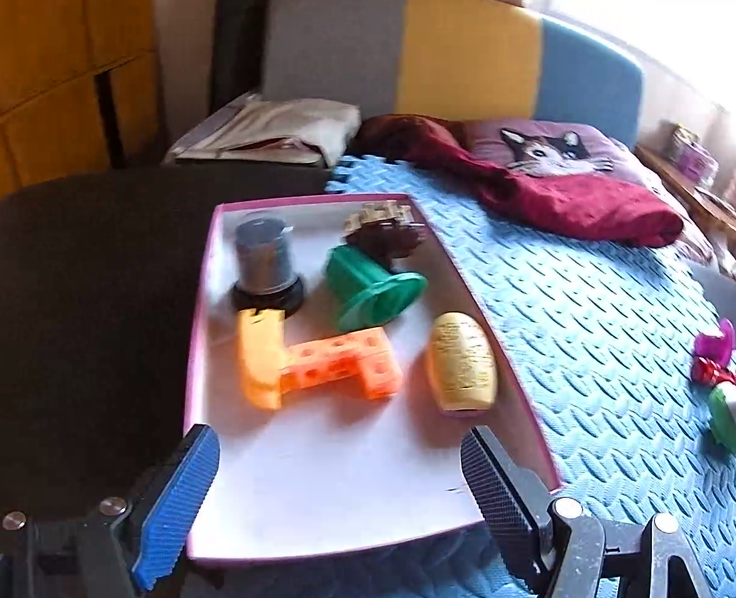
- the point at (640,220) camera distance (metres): 0.402
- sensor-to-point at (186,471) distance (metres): 0.082
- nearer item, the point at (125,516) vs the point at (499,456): point at (125,516)
